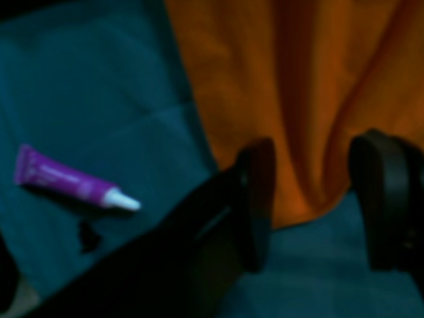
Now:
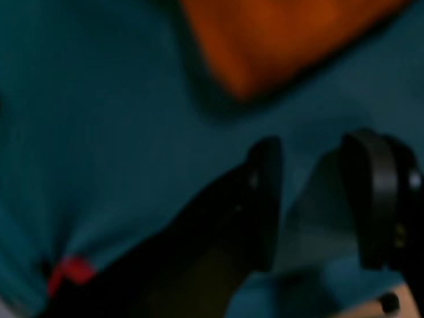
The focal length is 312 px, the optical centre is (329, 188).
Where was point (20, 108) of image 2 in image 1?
[154, 220]
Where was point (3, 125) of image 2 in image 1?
[133, 227]
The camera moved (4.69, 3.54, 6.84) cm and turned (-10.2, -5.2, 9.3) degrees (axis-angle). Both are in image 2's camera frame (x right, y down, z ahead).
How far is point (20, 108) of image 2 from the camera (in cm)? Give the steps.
In image 1: (154, 220)
Lens distortion: too large to triangulate
Depth by eye ≈ 13.4 cm
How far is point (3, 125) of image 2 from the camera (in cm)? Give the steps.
In image 1: (133, 227)
Lens distortion: too large to triangulate
Depth by eye ≈ 14.0 cm
